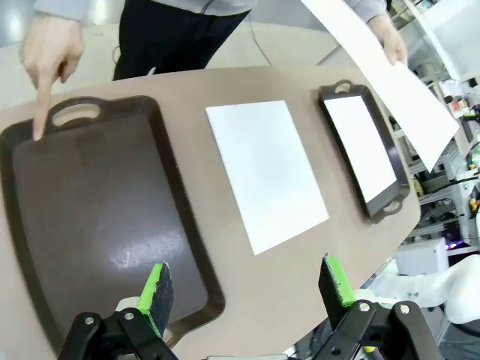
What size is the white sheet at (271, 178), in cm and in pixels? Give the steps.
Physical size: about 29.8 cm
Opposite edges: (246, 103), (292, 237)
Apparent size = sqrt((292 - 246)^2 + (237 - 103)^2) = 142 px
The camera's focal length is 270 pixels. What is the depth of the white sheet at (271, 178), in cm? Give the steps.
Depth = focal length * physical size / apparent size = 270 * 29.8 / 142 = 56.7 cm
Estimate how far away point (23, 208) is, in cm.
31.8
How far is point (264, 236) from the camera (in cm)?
50.7
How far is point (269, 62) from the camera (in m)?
2.041
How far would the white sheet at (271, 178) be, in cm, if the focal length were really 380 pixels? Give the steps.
Depth = focal length * physical size / apparent size = 380 * 29.8 / 142 = 79.7 cm
